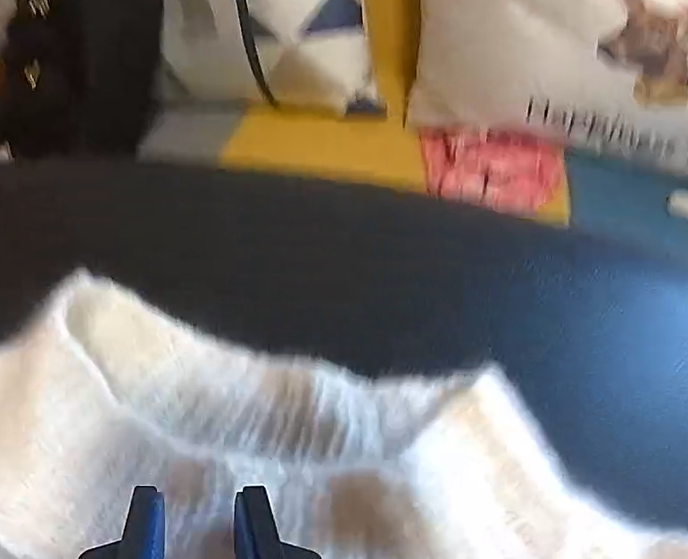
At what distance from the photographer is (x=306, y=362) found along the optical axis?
0.492 feet

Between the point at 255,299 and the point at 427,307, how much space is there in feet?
0.182

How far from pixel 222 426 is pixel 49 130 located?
1.852 feet

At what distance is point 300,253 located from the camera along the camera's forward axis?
191 millimetres

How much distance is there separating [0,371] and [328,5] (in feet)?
1.735

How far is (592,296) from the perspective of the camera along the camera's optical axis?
0.552 ft

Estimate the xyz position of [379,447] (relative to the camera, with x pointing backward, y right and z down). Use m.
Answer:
(-0.130, 0.010, 0.040)

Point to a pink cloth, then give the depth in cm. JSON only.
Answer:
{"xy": [493, 161], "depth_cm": 52.7}

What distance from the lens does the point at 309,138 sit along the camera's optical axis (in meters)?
0.599

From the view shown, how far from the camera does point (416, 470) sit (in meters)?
0.120

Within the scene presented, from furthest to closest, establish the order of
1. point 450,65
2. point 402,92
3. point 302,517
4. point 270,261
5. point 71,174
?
point 402,92, point 450,65, point 71,174, point 270,261, point 302,517

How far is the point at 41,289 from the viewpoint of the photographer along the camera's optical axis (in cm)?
19.3

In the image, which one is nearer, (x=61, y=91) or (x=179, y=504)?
(x=179, y=504)

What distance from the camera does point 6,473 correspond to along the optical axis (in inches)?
4.93

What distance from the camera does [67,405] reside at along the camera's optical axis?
13.7 cm

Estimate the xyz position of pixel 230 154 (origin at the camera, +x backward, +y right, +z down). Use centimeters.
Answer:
(-59.6, -12.1, -14.1)

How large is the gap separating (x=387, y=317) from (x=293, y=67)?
1.611 feet

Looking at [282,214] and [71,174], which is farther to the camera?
[71,174]
